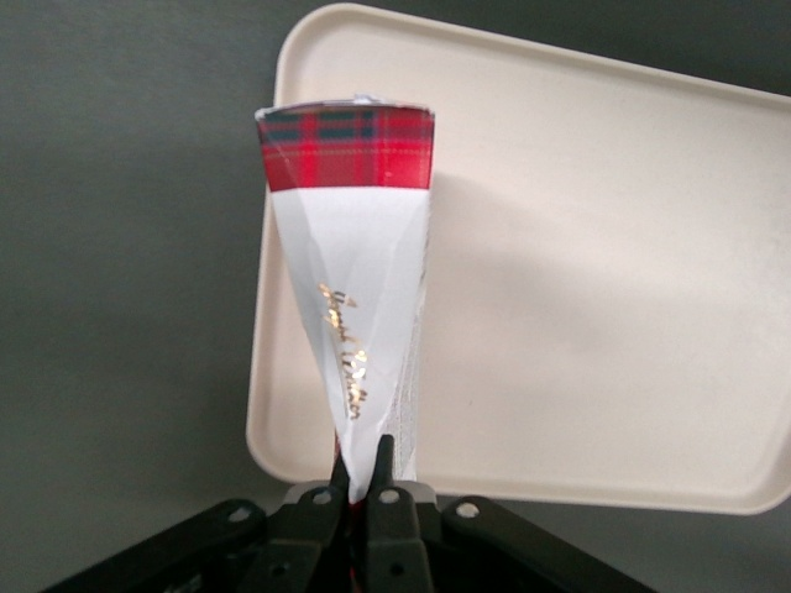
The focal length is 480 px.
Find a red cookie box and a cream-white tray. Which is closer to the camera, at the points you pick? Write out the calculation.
Red cookie box: at (354, 246), depth ≈ 12.7 cm
Cream-white tray: at (595, 272), depth ≈ 28.9 cm
Depths: 12.7 < 28.9
Closer to the camera: red cookie box
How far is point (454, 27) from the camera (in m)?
0.24
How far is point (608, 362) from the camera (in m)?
0.31
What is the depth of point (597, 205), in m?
0.28
